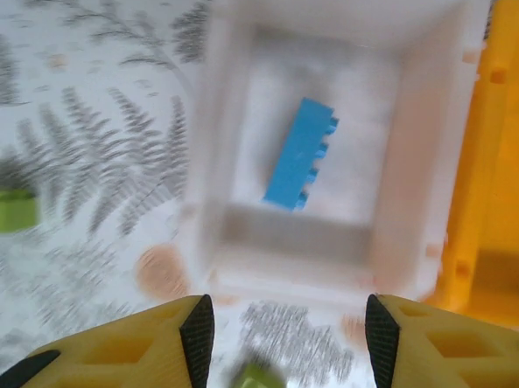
Operator: If the camera pans left, will the small white rectangular plastic bin at <395, 177> drift toward the middle of the frame?
(A) no
(B) yes
Robot: A
Operator: Which way must the camera pan, right or left, for the orange-yellow plastic bin at <516, 150> to leave the frame without ever passing the middle?
(A) right
(B) left
Robot: B
